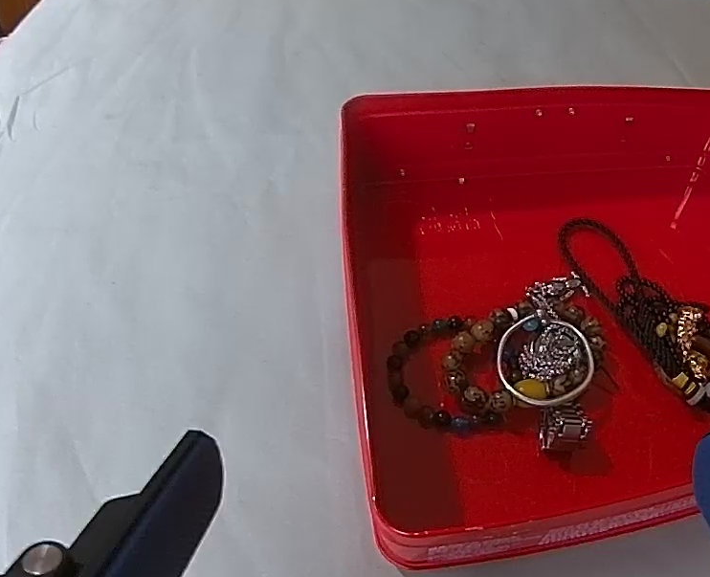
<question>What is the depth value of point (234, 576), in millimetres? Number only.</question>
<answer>224</answer>
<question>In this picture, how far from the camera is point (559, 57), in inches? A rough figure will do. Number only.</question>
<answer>17</answer>
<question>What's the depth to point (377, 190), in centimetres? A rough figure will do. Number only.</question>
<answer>35</answer>
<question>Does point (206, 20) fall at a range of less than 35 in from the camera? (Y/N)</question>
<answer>Y</answer>
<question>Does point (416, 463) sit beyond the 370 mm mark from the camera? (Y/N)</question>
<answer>N</answer>
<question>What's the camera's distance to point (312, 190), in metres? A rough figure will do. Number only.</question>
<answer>0.35</answer>
